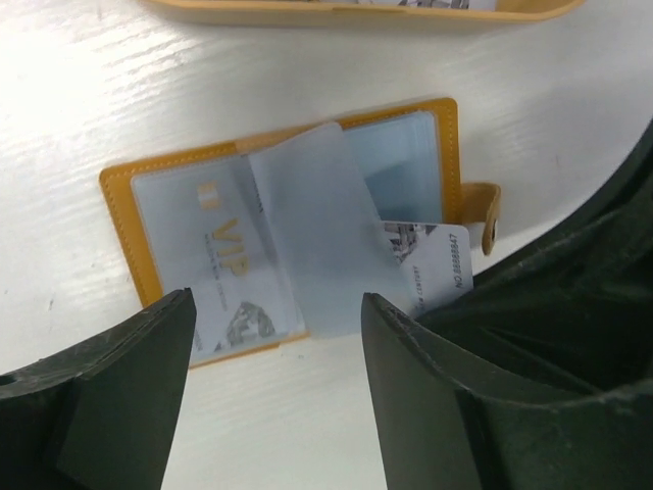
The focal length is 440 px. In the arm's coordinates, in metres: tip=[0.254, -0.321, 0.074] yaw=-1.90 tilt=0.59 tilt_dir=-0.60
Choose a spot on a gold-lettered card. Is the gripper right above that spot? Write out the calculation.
Gold-lettered card: at (212, 246)
Spot straight below the gripper: (261, 246)
Offset right in the image ≈ -0.021 m
Offset up in the image ≈ 0.000 m
Image right, in the arm's axes = (cos(yaw), sin(yaw)) = (cos(-1.90), sin(-1.90)) = (-0.323, -0.946)
Image up, in the arm's axes = (-sin(yaw), cos(yaw)) = (0.946, -0.323)
Move = offset right × image right + offset up × image up = -0.021 × (-0.323, -0.946) + 0.000 × (0.946, -0.323) = (0.007, 0.020) m
Goal = tip + move = (0.254, -0.321) + (0.007, 0.020) = (0.261, -0.301) m
Length of the move = √(0.007² + 0.020²) = 0.021 m
Lined up (within 0.02 m)? 0.021 ≥ 0.02, so no
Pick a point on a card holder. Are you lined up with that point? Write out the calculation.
Card holder: at (121, 195)
Spot straight below the gripper: (261, 246)
Offset right in the image ≈ -0.059 m
Offset up in the image ≈ 0.025 m
Image right, in the arm's axes = (cos(yaw), sin(yaw)) = (cos(-1.90), sin(-1.90)) = (-0.323, -0.946)
Image up, in the arm's axes = (-sin(yaw), cos(yaw)) = (0.946, -0.323)
Move = offset right × image right + offset up × image up = -0.059 × (-0.323, -0.946) + 0.025 × (0.946, -0.323) = (0.043, 0.048) m
Goal = tip + move = (0.254, -0.321) + (0.043, 0.048) = (0.297, -0.273) m
Length of the move = √(0.043² + 0.048²) = 0.064 m
Lined up (within 0.02 m)? 0.064 ≥ 0.02, so no
